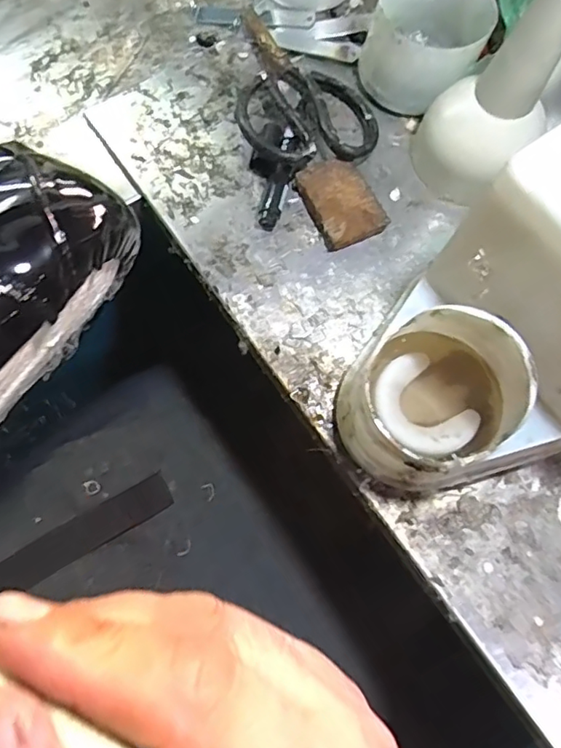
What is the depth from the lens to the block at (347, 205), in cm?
42.4
